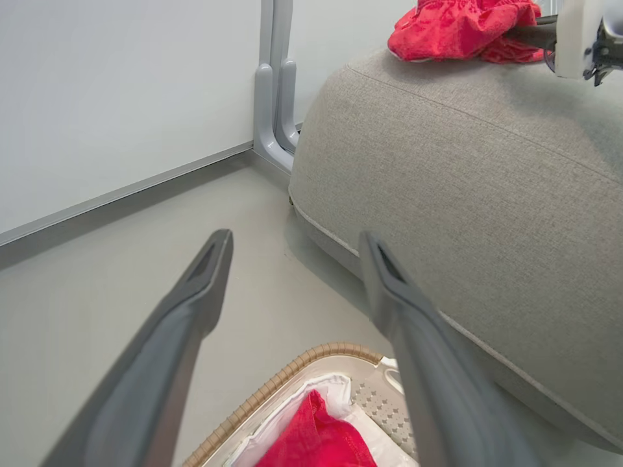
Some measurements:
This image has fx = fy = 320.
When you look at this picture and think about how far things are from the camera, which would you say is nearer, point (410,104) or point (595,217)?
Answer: point (595,217)
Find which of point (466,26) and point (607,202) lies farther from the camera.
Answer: point (466,26)
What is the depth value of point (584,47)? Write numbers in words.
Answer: ten inches
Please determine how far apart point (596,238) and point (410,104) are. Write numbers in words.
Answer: eight inches
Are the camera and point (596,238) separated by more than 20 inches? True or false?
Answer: false
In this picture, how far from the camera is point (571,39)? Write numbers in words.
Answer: eleven inches
